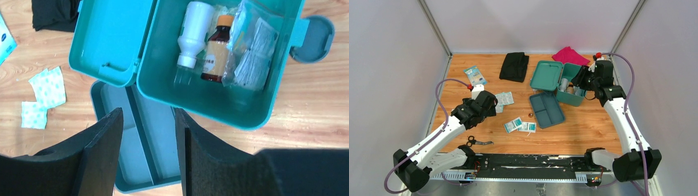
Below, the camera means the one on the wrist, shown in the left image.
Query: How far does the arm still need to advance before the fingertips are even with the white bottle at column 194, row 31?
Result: Approximately 0.188 meters.
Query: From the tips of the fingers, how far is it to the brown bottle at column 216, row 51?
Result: About 0.194 meters from the brown bottle at column 216, row 51.
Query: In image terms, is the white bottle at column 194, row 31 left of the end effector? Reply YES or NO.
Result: NO
